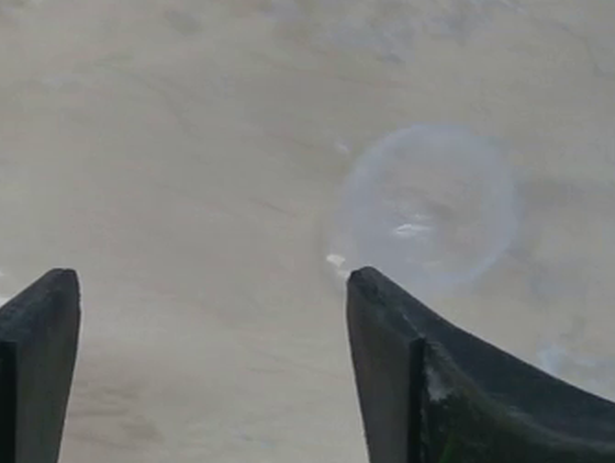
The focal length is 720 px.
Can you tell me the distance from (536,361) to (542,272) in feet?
0.17

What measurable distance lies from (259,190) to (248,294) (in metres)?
0.07

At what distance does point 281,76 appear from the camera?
0.46 metres

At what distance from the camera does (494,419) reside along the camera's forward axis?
0.08m

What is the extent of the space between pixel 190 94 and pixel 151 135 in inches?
1.43

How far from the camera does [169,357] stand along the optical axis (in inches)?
17.29

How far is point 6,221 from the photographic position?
1.484ft

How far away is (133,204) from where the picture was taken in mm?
452

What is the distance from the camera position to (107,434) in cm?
43.4

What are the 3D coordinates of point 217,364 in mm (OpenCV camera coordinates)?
(-55, 81, 438)

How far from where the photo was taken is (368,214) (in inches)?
17.65

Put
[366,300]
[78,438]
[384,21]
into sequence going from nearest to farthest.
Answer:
1. [366,300]
2. [78,438]
3. [384,21]

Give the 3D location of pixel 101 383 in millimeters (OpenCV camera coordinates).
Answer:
(-127, 94, 438)

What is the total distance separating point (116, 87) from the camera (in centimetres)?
46.3

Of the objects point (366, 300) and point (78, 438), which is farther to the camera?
point (78, 438)

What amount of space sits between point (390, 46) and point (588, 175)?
0.465ft

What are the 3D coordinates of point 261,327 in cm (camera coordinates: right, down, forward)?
(-2.9, 5.8, 44.1)

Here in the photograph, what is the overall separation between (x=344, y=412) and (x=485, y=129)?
19.1cm

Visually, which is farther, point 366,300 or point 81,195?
point 81,195

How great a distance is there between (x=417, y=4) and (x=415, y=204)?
130 mm

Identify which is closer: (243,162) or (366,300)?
(366,300)

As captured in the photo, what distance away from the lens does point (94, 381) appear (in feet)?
1.44

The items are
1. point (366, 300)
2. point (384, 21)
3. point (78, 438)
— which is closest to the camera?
point (366, 300)
